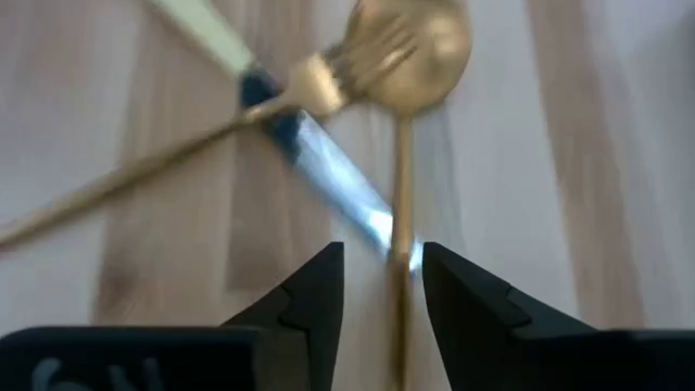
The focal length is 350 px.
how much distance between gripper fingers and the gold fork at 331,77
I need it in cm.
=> 6.8 centimeters
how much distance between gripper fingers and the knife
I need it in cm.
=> 4.6 centimeters
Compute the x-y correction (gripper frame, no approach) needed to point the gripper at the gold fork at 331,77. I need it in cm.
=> left 1.8 centimeters; up 5.1 centimeters
